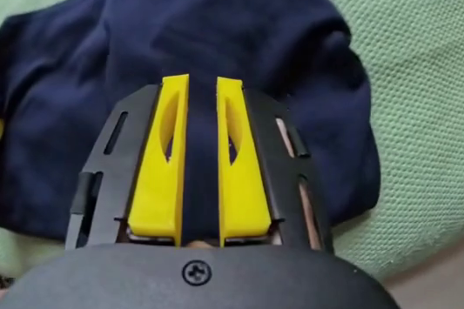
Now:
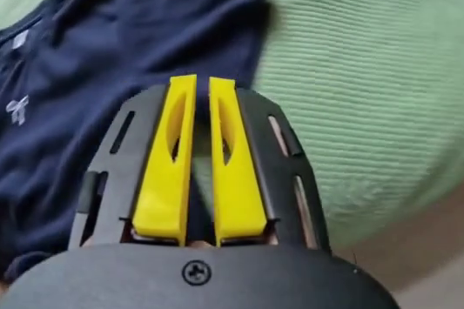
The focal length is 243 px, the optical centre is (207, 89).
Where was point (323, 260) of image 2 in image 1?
on the gripper
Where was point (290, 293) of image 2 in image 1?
on the gripper
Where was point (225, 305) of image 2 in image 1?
on the gripper
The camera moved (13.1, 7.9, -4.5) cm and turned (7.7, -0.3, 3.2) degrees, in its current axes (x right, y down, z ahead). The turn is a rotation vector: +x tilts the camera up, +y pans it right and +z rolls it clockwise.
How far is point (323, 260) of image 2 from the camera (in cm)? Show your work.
In image 1: it moves with the camera, so can't triangulate
Estimated depth: about 4.7 cm
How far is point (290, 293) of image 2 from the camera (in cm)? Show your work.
In image 1: it moves with the camera, so can't triangulate
Estimated depth: about 4.1 cm
